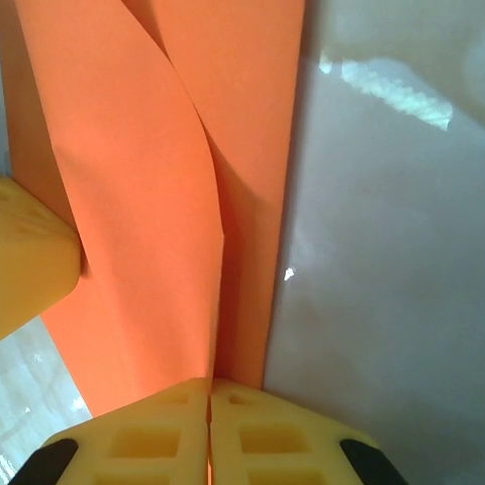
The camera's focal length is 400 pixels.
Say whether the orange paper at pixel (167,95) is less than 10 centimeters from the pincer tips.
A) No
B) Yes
B)

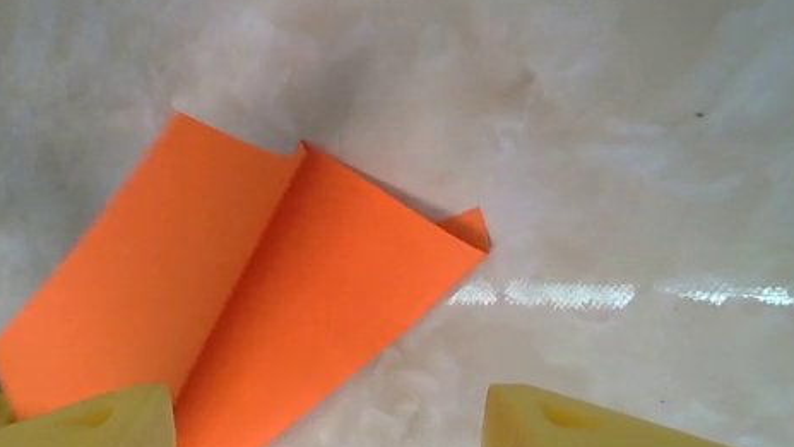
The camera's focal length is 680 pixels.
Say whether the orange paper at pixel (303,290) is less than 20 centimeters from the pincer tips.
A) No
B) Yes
B)

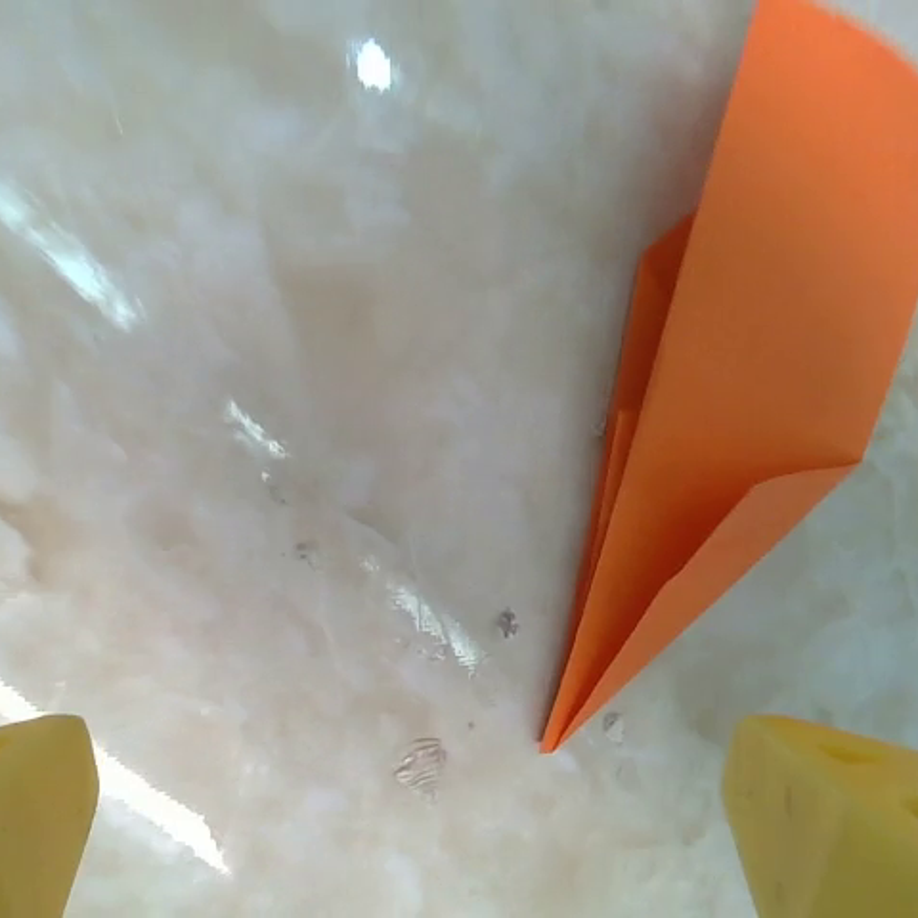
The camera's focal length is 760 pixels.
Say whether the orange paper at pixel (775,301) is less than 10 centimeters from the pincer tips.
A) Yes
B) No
B)

